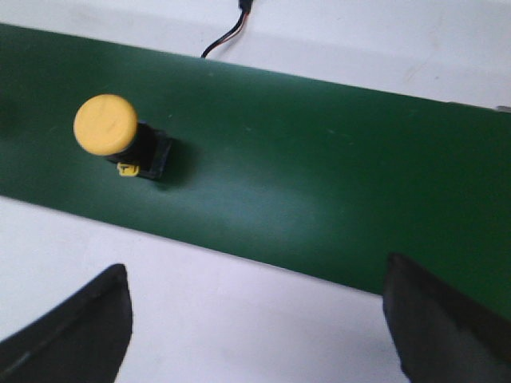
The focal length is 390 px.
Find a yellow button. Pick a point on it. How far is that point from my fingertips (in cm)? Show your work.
Where the fingertips would meet: at (263, 290), depth ≈ 11.7 cm
Yellow button: at (105, 120), depth ≈ 22.8 cm
Forward = object depth - fingertip depth = 22.8 - 11.7 = 11.1 cm
Right of the fingertips ≈ -8.8 cm
Down from the fingertips ≈ -6.8 cm
Distance = √(forward² + right² + down²) = √(11.1² + (-8.8)² + (-6.8)²) = 15.7 cm
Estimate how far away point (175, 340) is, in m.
0.343
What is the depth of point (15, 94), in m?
0.328
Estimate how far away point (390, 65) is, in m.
0.371
